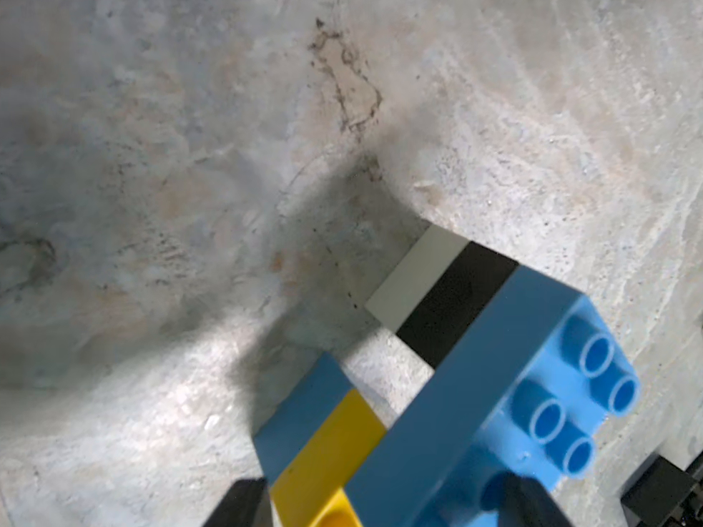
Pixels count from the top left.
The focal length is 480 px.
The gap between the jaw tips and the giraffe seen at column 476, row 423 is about 2.4 centimetres.
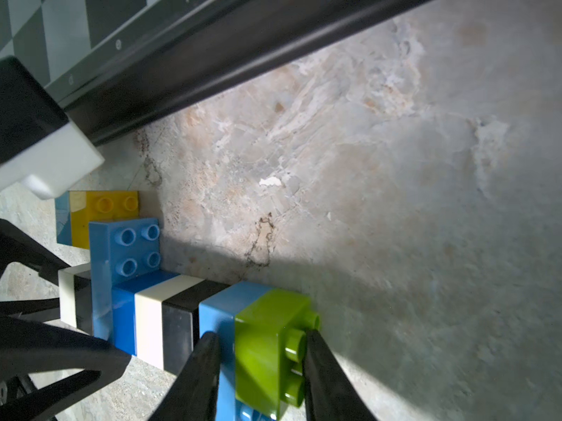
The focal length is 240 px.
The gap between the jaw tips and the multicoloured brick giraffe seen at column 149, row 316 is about 5.2 centimetres.
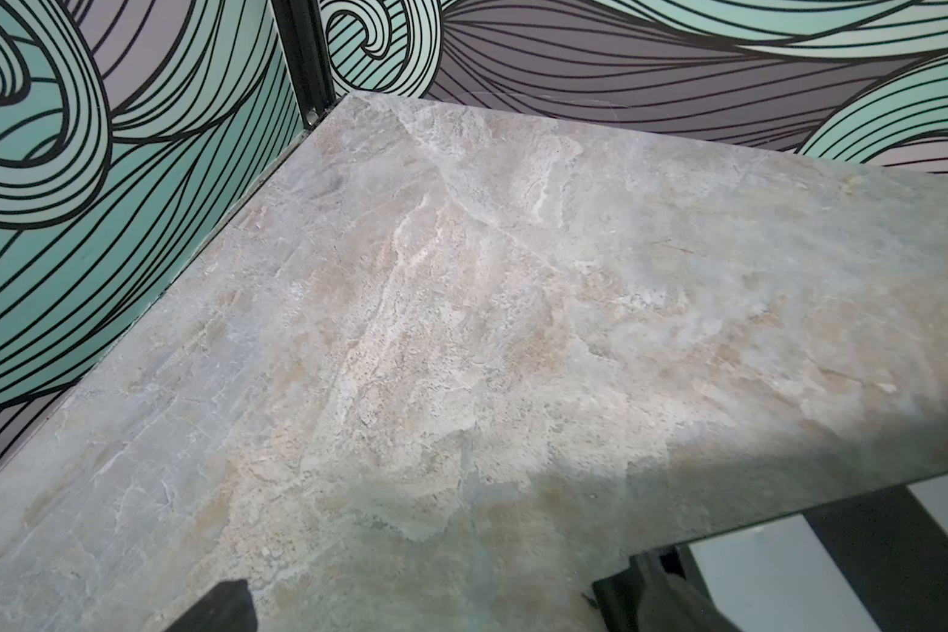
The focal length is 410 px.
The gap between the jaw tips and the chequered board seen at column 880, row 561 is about 12.9 centimetres.
